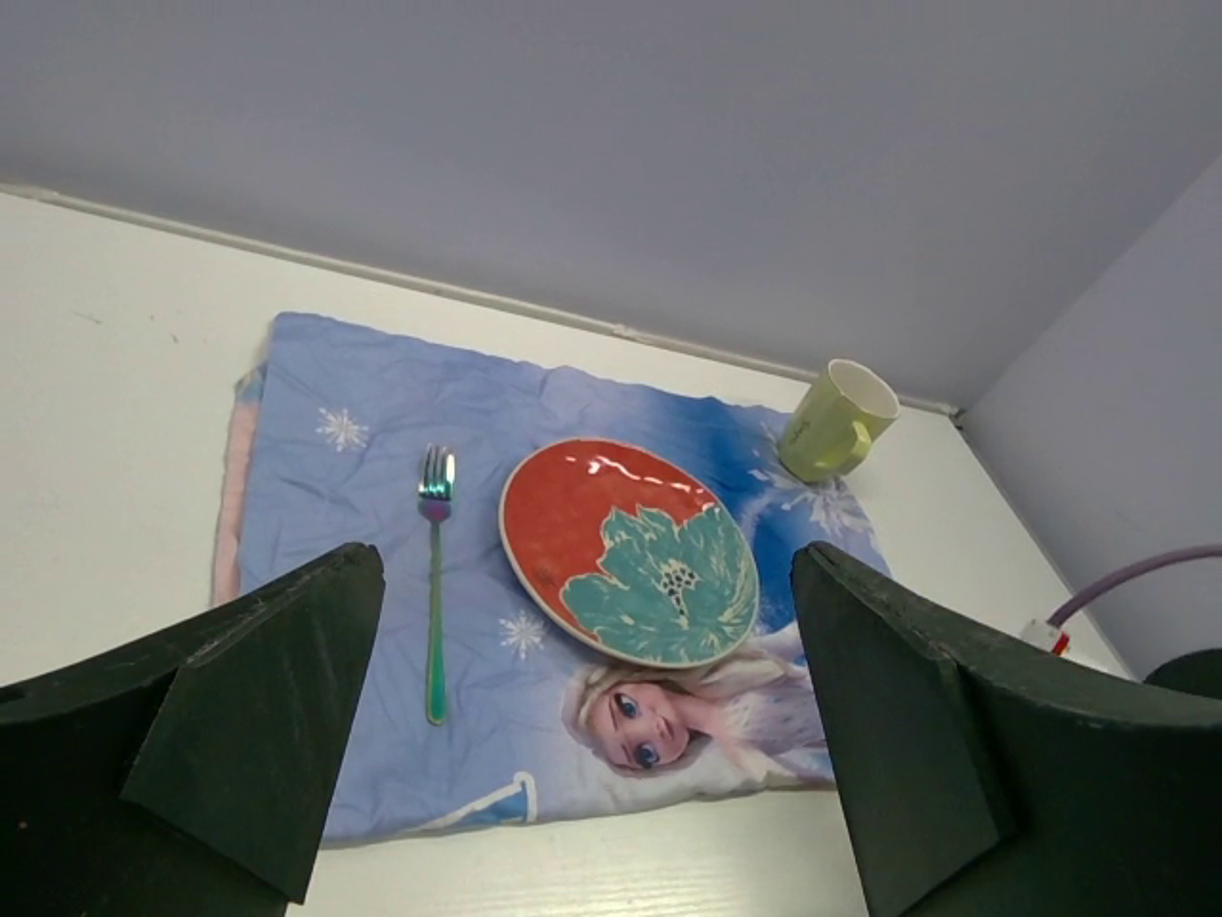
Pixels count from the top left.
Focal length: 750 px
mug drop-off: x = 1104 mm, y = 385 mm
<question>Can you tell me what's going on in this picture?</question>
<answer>A blue cloth with snowflakes and a cartoon woman on it lies on a white surface, set with a fork and a decorated plate. A mug stands near the far corner of the cloth, beside a plain pale wall. Two dark gripper fingers reach in from the left and right.</answer>
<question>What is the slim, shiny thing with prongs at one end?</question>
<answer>A fork</answer>
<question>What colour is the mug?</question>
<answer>Yellow-green</answer>
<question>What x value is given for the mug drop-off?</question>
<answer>1104 mm</answer>
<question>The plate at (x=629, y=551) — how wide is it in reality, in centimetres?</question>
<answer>Somewhere near 21.5 centimetres.</answer>
